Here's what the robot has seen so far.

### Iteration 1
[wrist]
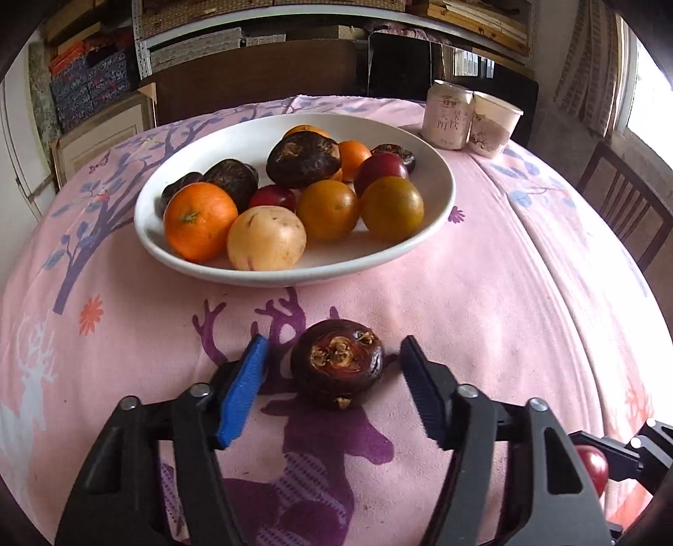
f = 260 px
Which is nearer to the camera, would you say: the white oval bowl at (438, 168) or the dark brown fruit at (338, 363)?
The dark brown fruit.

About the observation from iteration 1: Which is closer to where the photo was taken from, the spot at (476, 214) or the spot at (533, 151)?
The spot at (476, 214).

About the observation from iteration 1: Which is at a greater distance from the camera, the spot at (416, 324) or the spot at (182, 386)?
The spot at (416, 324).


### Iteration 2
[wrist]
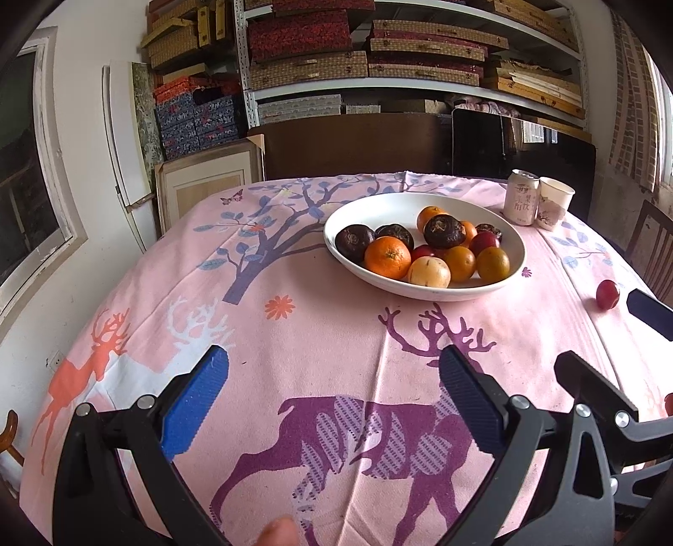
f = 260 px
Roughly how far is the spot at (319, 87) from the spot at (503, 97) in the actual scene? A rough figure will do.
90 centimetres.

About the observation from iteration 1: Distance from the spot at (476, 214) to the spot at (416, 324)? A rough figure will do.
13 centimetres.

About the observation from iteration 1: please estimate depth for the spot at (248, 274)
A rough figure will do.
11 centimetres.

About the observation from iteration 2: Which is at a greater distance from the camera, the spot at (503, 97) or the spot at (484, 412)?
The spot at (503, 97).

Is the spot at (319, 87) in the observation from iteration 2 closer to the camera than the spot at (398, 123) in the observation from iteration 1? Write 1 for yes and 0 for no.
0

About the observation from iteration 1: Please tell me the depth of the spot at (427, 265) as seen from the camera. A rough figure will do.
16 centimetres.

